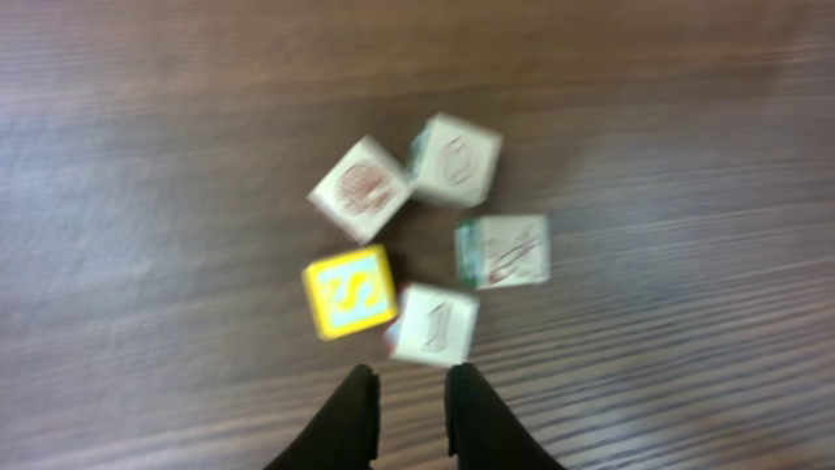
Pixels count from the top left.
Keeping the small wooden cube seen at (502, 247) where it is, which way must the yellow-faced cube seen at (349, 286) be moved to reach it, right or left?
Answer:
Right.
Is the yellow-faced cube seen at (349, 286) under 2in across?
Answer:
Yes.
